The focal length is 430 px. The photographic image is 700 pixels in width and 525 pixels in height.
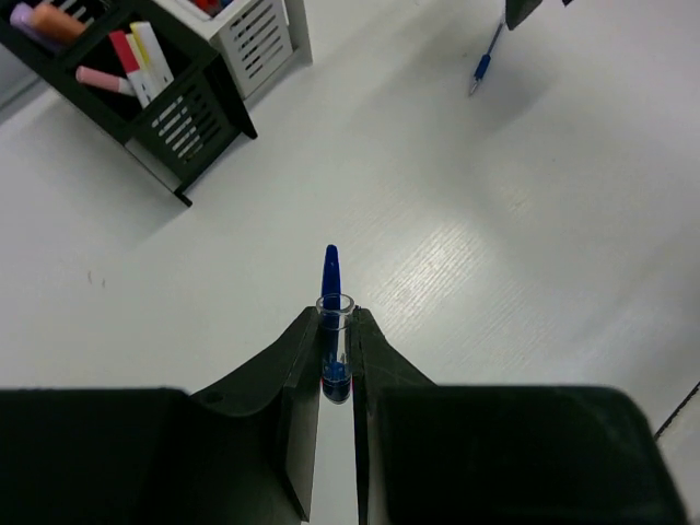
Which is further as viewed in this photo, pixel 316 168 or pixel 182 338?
pixel 316 168

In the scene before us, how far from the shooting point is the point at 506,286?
0.42 meters

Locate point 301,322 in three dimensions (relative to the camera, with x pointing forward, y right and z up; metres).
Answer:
(0.126, -0.016, -0.017)

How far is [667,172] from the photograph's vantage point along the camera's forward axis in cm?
44.2

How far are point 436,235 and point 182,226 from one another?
26.2 cm

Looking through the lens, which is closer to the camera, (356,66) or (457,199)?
(457,199)

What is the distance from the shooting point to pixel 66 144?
46.9cm

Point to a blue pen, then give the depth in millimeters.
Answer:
(330, 272), 135 millimeters

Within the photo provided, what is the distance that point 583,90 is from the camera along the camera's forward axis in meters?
0.47

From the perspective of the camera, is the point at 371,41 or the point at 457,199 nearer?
the point at 457,199

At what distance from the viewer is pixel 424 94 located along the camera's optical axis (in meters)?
0.47

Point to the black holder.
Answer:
[202, 121]

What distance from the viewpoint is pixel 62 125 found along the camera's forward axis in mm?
476

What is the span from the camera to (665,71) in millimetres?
472

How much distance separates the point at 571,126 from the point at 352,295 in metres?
0.30

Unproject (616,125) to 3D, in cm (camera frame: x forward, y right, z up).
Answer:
(45.7, 28.2, 14.8)

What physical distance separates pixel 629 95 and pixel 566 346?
288 millimetres

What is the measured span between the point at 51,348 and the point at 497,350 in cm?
43.1

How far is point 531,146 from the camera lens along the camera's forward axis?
454 mm
